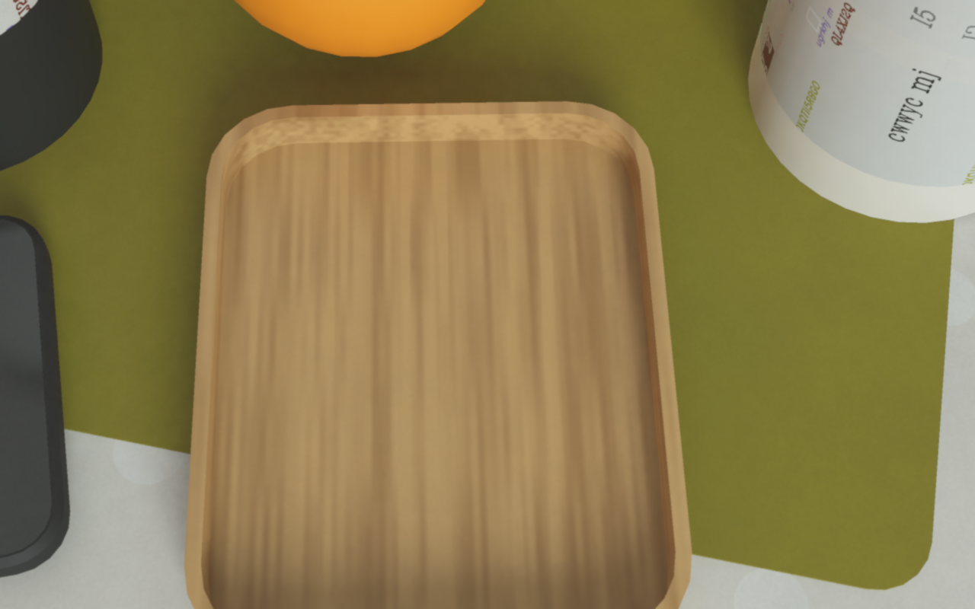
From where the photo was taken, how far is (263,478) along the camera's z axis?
11.42 inches

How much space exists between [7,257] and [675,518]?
144mm

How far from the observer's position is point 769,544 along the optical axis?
29.0cm

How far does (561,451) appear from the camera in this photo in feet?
0.965

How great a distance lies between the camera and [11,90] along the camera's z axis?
305 mm

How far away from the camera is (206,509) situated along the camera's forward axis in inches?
11.04

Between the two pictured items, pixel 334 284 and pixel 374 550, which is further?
pixel 334 284

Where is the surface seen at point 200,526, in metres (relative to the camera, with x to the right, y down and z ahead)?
(-0.053, 0.041, 0.275)

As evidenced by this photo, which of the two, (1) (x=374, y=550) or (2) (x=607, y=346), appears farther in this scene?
(2) (x=607, y=346)

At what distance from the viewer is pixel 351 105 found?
31.8cm

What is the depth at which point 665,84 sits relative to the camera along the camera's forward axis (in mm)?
338

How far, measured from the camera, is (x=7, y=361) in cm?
29.4

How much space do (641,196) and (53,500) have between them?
0.131m

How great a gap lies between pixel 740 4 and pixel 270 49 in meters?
0.109

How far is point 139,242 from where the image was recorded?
0.316 m

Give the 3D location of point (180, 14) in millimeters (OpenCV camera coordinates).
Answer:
(-70, -66, 343)

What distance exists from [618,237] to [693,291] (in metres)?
0.019

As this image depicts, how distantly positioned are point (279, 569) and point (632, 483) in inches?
2.75

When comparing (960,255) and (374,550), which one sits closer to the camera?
(374,550)

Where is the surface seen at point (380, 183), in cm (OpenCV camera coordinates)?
(-2.3, -2.6, 32.1)

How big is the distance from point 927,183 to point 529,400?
94mm
